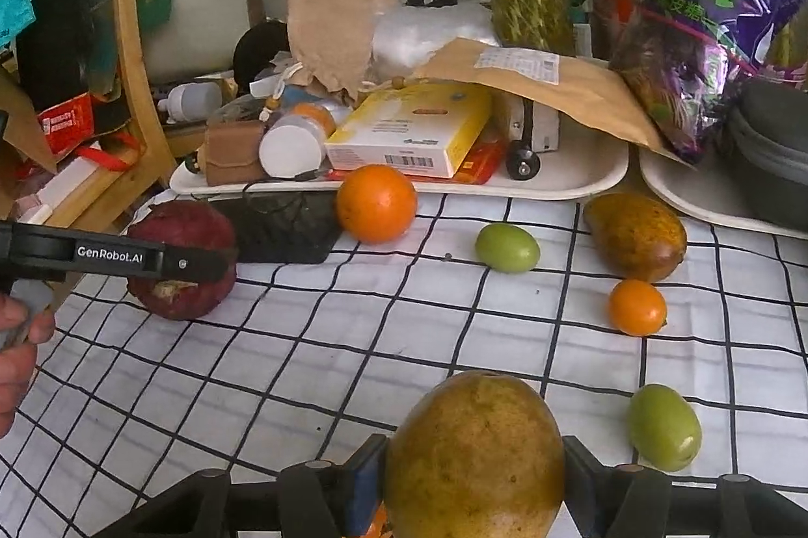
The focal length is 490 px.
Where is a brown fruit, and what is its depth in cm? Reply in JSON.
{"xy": [474, 464], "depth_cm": 11.0}
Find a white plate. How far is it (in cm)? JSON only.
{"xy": [590, 162], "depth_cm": 34.4}
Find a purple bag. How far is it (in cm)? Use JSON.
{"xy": [709, 15], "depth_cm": 25.4}
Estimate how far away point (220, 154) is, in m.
0.354
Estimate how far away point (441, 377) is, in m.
0.240
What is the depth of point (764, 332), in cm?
23.3
